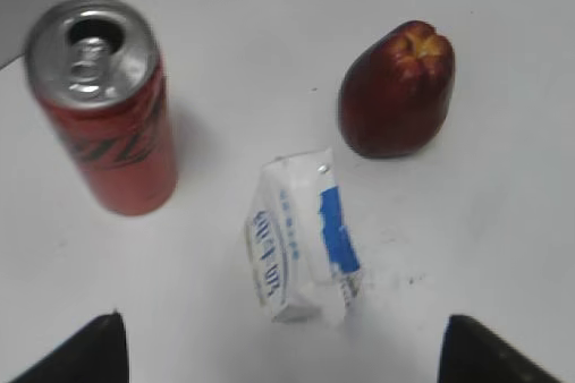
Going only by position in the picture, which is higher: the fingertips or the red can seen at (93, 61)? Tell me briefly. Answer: The red can seen at (93, 61) is higher in the picture.
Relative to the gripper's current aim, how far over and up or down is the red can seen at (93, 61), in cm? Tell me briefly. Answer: 7.2 cm left and 5.1 cm up, roughly.
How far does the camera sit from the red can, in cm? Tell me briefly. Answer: 21.3 cm, roughly.
